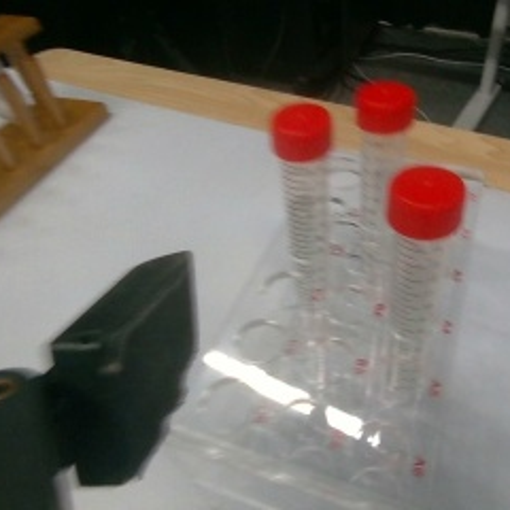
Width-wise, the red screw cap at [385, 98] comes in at 2 cm.
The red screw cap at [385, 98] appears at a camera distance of 16 cm.
